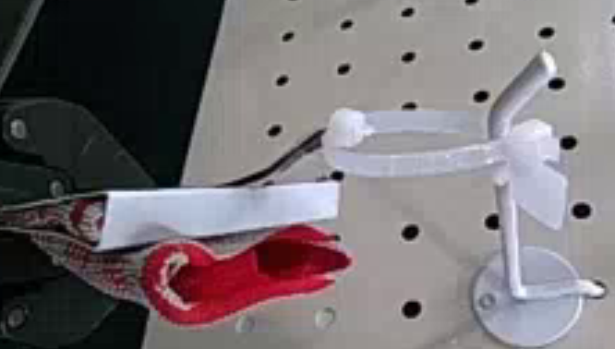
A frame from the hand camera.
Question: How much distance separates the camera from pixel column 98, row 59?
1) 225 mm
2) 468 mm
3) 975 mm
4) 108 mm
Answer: 2

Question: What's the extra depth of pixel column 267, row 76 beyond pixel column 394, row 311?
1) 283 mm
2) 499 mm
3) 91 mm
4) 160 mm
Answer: 3

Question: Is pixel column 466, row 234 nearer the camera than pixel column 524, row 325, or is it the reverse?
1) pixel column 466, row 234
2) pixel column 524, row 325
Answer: 2

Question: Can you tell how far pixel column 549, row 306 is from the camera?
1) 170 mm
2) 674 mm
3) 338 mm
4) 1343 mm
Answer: 1

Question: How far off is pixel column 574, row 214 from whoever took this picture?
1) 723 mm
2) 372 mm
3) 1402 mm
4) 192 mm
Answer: 4

